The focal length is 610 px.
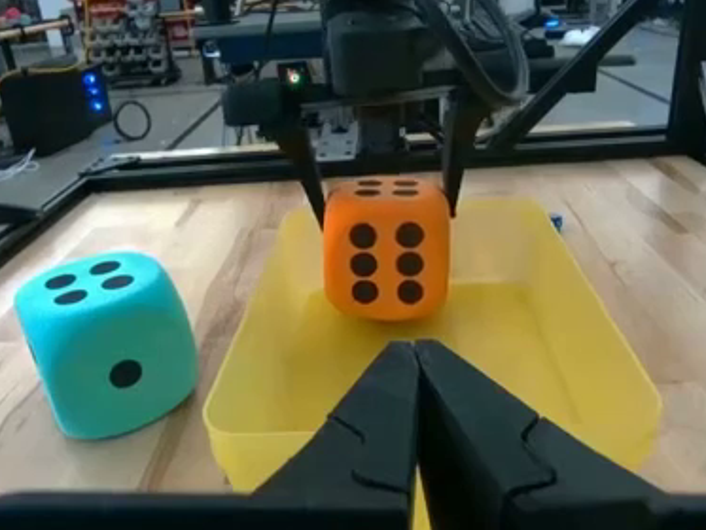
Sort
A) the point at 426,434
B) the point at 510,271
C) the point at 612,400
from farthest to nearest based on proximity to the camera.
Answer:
the point at 510,271 → the point at 612,400 → the point at 426,434

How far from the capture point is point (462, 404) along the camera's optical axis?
0.261 feet

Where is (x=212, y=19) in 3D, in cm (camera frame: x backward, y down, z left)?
(-117.9, -47.5, 27.1)

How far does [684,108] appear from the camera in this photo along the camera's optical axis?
702 mm

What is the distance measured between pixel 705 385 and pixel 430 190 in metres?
0.196

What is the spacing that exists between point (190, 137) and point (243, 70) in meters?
3.209

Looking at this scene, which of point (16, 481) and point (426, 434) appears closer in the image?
point (426, 434)

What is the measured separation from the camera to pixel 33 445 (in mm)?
348

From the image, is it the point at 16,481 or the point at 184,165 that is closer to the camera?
the point at 16,481

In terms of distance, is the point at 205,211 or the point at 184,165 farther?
the point at 184,165

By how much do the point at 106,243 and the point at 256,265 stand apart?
0.177m

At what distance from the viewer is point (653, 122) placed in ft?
2.571

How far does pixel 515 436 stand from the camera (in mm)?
70

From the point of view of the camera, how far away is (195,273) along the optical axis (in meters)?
0.538

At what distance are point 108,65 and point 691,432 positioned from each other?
18.055 feet

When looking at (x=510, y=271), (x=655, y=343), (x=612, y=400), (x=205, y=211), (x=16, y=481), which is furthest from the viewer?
(x=205, y=211)

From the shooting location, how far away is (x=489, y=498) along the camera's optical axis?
0.212ft

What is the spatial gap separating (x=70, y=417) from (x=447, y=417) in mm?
310

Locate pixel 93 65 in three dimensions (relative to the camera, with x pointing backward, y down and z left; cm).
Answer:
(-462.2, -151.5, 196.5)

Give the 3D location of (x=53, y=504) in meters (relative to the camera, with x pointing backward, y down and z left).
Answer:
(-0.035, 0.014, 0.017)

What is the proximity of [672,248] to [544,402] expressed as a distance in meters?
0.243

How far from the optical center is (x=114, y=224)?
662 millimetres

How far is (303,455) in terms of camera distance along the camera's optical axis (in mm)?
67
